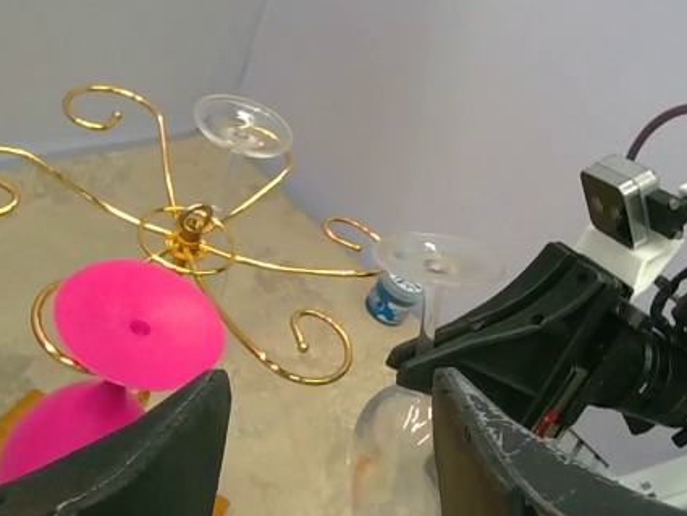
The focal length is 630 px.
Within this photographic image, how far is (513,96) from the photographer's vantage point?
0.81 metres

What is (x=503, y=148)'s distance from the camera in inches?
33.05

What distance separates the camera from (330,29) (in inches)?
37.21

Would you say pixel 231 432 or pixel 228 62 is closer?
pixel 231 432

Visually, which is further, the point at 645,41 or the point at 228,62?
the point at 228,62

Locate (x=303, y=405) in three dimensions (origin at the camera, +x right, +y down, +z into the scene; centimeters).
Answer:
(-4.6, 17.1, 72.8)

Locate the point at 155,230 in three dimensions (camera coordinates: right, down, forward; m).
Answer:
(-0.106, -0.015, 0.359)

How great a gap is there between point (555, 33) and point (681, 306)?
501mm

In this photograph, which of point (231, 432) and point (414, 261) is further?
point (231, 432)

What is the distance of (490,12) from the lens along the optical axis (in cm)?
80.1

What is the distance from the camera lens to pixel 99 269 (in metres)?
0.29

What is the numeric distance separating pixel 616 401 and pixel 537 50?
54.8 cm

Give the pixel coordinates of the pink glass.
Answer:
[139,327]

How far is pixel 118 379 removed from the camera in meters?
0.26

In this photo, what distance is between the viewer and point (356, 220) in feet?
3.32

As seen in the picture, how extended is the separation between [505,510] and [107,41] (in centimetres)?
87.3

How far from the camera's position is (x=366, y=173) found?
977mm

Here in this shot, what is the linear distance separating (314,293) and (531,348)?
22.09 inches
